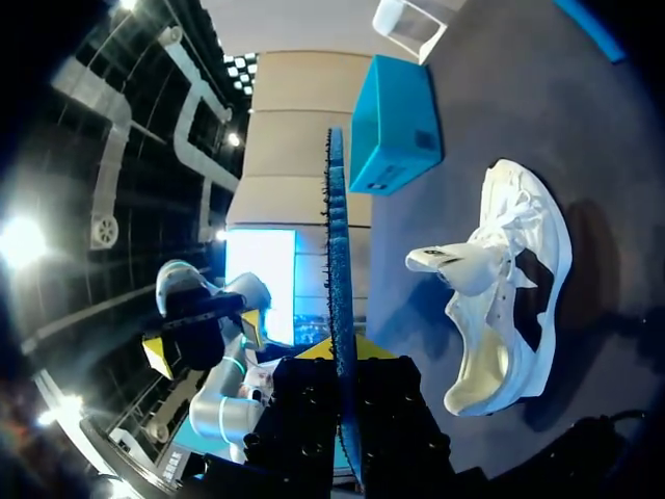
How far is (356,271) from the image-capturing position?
215.9 centimetres

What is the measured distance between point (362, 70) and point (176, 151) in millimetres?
4048

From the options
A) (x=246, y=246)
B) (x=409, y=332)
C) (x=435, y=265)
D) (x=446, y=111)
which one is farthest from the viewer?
(x=246, y=246)

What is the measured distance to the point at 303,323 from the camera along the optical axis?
2159 millimetres

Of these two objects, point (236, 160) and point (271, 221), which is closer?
point (271, 221)

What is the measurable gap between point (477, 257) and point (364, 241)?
6.331 ft

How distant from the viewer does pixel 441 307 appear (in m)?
0.406

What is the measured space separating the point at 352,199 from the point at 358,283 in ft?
2.776

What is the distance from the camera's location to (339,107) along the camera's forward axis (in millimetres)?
2093

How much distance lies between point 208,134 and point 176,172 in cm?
144.5

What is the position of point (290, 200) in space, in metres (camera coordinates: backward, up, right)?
(-2.067, 0.548, -0.564)

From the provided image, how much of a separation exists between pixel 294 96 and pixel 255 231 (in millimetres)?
1613

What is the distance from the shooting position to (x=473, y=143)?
29.4 centimetres

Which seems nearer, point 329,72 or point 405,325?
point 405,325

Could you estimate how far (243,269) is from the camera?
1.804 m

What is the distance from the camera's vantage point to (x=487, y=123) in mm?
247

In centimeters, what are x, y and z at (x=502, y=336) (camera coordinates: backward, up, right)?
(-13.9, -6.7, 12.8)

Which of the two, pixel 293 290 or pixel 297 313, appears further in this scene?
pixel 297 313

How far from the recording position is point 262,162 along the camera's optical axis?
2.149 m

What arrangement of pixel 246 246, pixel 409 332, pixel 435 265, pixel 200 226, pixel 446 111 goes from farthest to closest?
pixel 200 226, pixel 246 246, pixel 409 332, pixel 446 111, pixel 435 265

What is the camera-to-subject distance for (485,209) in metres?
0.215

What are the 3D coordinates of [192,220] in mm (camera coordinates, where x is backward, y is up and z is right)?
(-4325, 845, -3770)

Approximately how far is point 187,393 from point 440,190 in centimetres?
631.1
